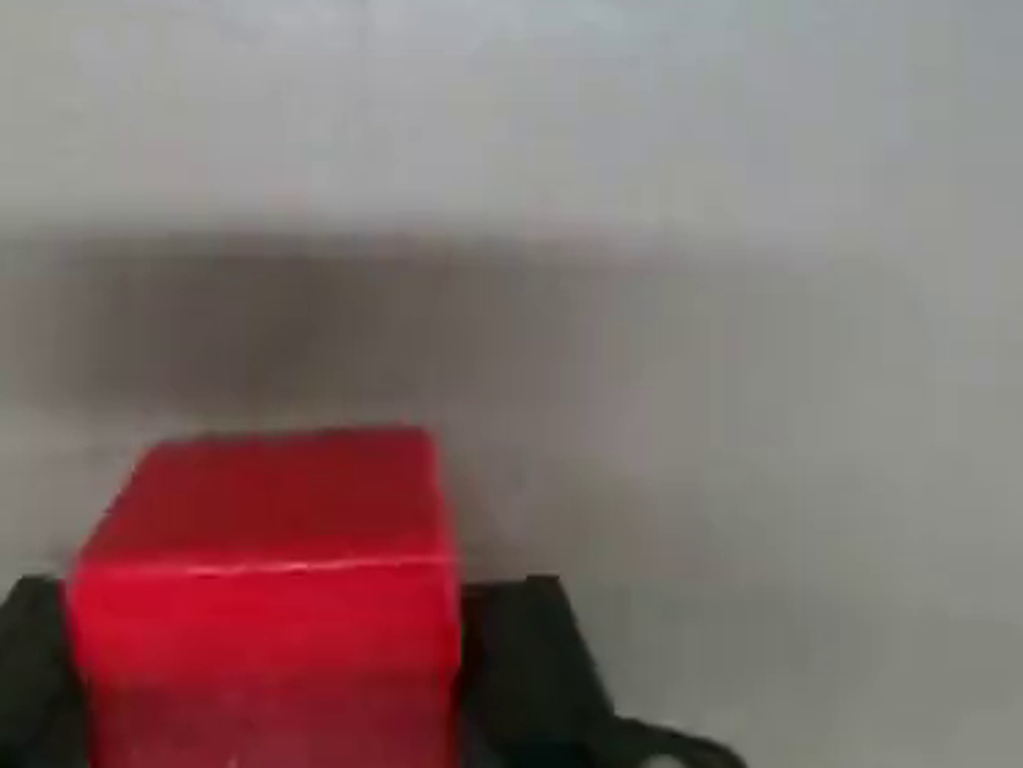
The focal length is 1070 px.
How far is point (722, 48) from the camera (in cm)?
16.4
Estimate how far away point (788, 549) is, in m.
0.177
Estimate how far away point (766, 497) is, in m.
0.175
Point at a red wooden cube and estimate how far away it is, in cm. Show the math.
Pixel: (267, 648)
Edges: (82, 678), (460, 654)
Size in the image = √((460 − 82)² + (678 − 654)²) = 379 px
Actual size ≈ 4.3 cm
Distance = focal length × actual size ÷ size in the image = 1070 × 4.3 ÷ 379 = 12.1 cm
